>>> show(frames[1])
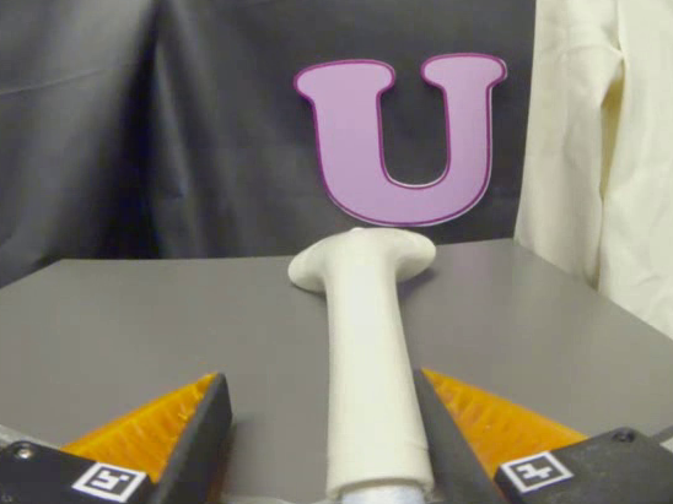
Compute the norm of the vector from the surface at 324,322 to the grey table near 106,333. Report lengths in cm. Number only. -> 13.7
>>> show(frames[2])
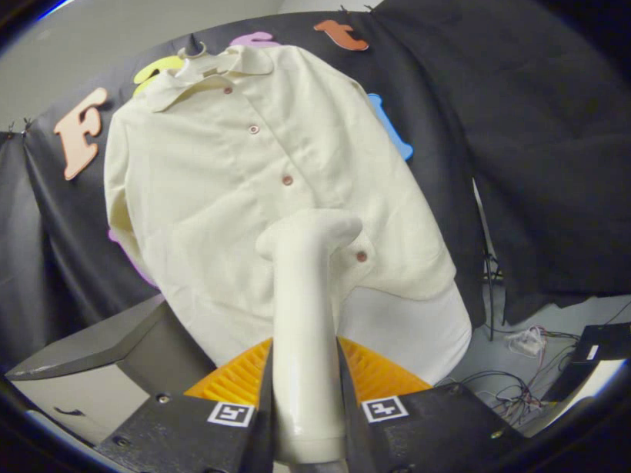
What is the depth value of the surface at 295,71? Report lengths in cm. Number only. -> 34.8
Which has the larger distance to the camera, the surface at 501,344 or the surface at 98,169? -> surface at 501,344
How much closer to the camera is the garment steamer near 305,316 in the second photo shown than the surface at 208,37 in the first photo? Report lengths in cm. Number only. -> 41.3
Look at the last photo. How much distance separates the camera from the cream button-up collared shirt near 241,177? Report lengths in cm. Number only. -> 30.9
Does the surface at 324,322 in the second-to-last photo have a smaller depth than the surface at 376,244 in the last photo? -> yes
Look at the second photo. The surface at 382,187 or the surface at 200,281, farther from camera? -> surface at 382,187
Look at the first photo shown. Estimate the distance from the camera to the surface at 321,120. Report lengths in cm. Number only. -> 59.2
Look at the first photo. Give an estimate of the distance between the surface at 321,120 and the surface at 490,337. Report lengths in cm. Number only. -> 49.6
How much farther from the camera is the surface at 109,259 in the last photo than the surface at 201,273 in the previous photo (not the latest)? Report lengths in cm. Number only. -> 27.8
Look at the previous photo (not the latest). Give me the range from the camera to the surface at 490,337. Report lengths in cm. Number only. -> 20.1
